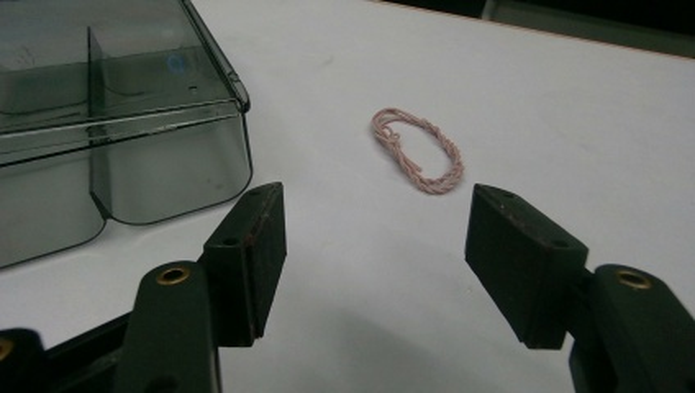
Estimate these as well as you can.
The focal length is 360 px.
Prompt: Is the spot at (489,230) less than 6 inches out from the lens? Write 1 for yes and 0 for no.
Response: 1

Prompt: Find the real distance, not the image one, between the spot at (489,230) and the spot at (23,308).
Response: ~6 inches

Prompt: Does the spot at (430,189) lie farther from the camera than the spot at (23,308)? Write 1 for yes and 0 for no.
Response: 1

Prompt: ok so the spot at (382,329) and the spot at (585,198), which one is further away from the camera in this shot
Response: the spot at (585,198)

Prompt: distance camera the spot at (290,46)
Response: ~12 inches

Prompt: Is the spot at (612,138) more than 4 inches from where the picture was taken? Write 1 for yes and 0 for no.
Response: 1

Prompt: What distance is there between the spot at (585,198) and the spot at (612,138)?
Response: ~3 inches

